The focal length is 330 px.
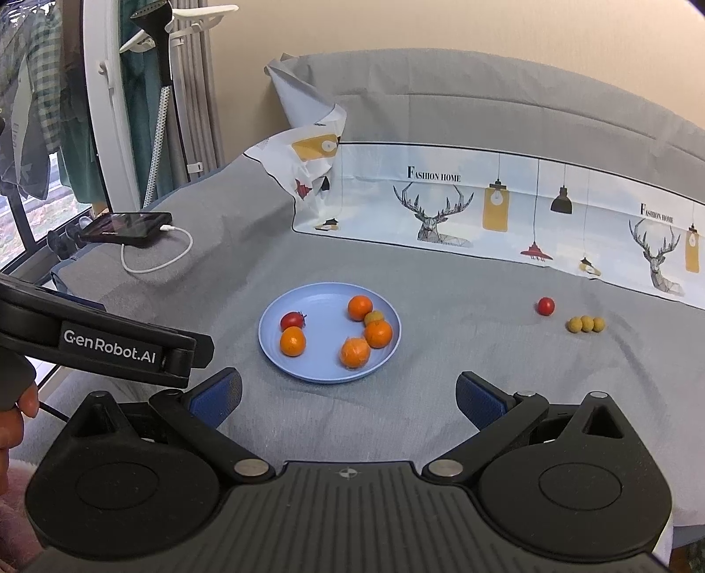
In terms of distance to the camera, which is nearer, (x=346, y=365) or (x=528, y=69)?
(x=346, y=365)

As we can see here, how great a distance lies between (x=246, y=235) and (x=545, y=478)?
1.835 feet

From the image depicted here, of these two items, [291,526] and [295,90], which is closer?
[291,526]

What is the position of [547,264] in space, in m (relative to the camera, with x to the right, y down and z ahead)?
(0.415, -0.064, 0.605)

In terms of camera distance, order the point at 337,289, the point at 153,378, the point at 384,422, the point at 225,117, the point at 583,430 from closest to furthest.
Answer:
the point at 583,430, the point at 153,378, the point at 384,422, the point at 337,289, the point at 225,117

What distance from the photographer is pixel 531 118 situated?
58.6 centimetres

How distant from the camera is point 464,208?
2.380 feet

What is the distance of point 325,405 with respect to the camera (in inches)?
14.48

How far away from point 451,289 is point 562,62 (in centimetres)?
69.8

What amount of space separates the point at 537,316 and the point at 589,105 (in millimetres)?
535

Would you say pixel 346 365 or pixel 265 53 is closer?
pixel 346 365

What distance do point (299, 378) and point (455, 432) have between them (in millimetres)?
193

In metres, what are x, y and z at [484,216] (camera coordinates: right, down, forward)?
(0.313, -0.183, 0.712)

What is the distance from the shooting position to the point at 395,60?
63.3 cm

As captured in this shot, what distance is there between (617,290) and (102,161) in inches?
60.49

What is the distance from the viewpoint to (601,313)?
0.475 meters

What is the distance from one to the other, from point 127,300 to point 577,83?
955mm

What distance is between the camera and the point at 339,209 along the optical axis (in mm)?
801

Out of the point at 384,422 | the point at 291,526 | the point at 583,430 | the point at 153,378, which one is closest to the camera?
the point at 291,526

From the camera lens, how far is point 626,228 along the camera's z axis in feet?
1.904

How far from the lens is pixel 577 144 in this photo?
1.858 feet

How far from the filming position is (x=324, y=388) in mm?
388

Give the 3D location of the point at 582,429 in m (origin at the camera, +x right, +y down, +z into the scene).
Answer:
(0.058, 0.034, 0.062)
